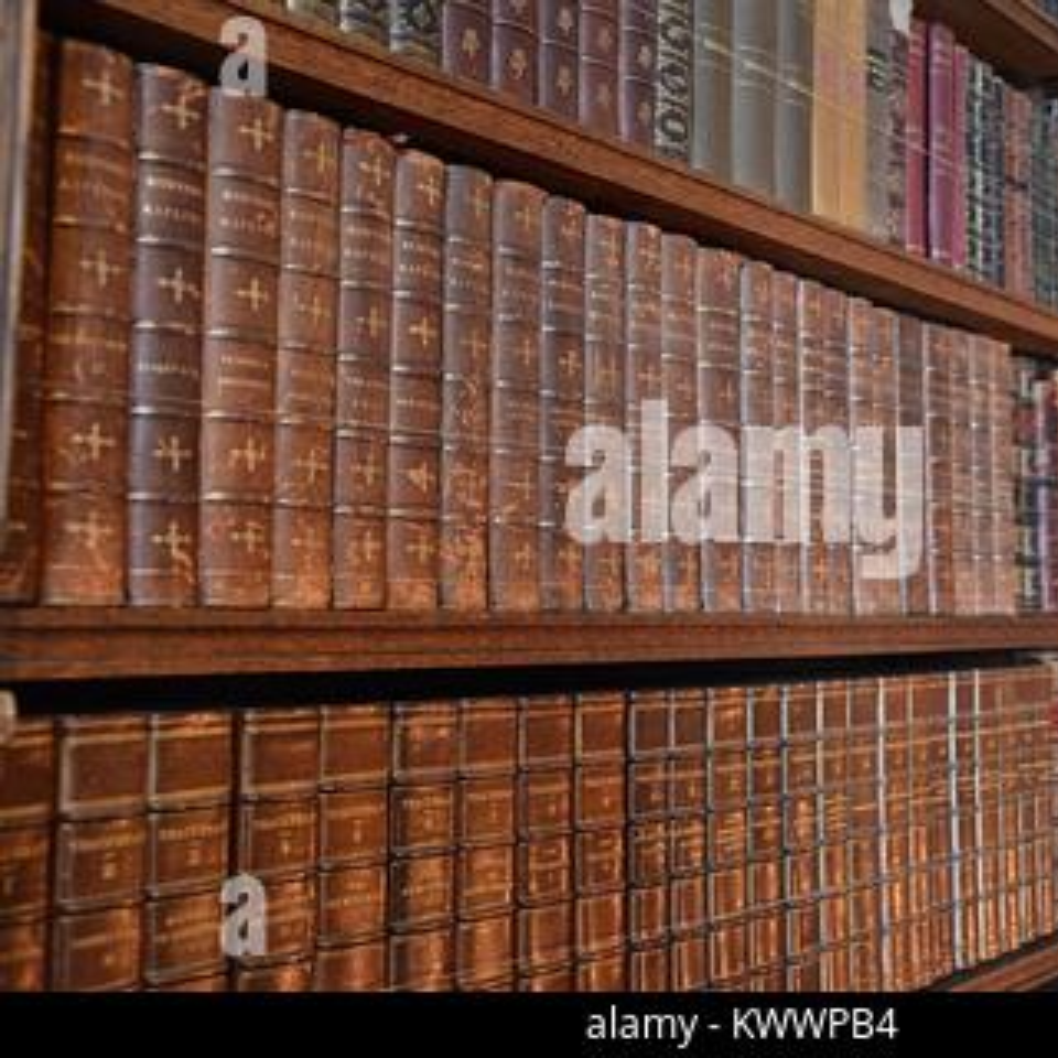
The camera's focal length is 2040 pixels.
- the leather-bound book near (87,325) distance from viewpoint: 80.8 cm
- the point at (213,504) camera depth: 83.7 cm
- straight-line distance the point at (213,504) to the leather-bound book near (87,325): 8.7 cm
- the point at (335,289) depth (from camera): 87.7 cm
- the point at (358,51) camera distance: 88.6 cm
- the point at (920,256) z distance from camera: 118.0 cm
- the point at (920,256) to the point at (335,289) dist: 41.4 cm
